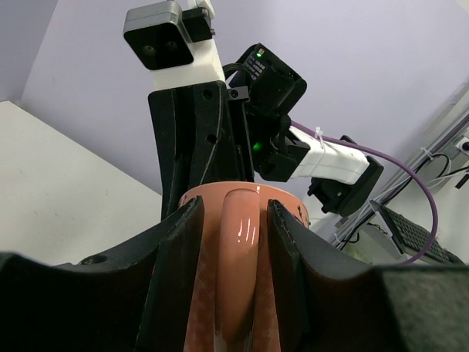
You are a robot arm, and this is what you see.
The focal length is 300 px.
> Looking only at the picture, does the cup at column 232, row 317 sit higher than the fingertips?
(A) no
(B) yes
A
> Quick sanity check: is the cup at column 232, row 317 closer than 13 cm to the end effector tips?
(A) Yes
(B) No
A
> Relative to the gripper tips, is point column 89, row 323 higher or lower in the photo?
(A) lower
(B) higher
A
